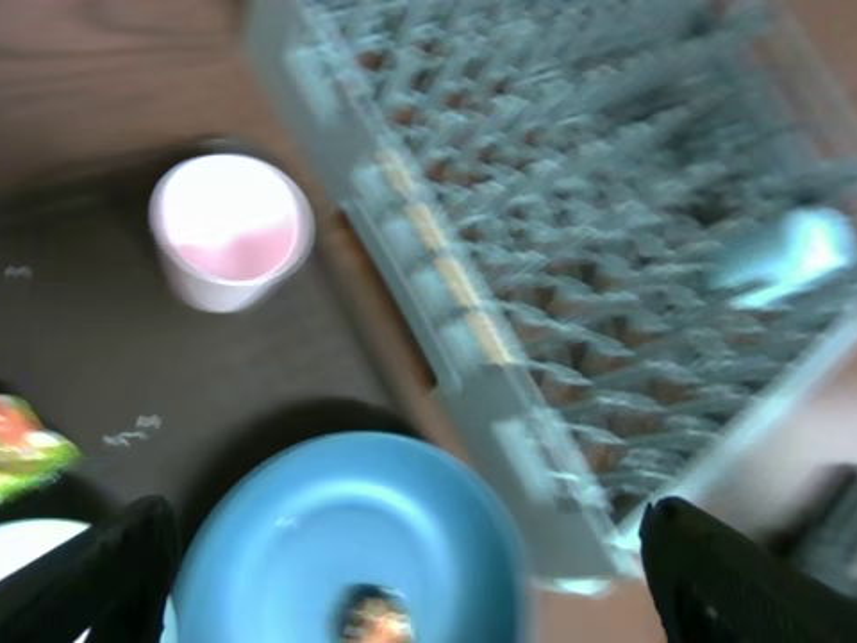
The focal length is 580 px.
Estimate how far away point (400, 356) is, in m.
0.416
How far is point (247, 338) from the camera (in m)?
0.378
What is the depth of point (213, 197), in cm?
33.2
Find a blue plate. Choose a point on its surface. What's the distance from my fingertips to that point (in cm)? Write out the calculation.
Where the fingertips would meet: at (409, 527), depth: about 9.5 cm
Blue plate: at (361, 511), depth: about 37.1 cm
Forward = object depth - fingertip depth = 37.1 - 9.5 = 27.6 cm
Right of the fingertips: about -3.3 cm
Down from the fingertips: about 8.7 cm
Straight-line distance = sqrt(forward^2 + right^2 + down^2) = sqrt(27.6^2 + (-3.3)^2 + 8.7^2) = 29.1 cm
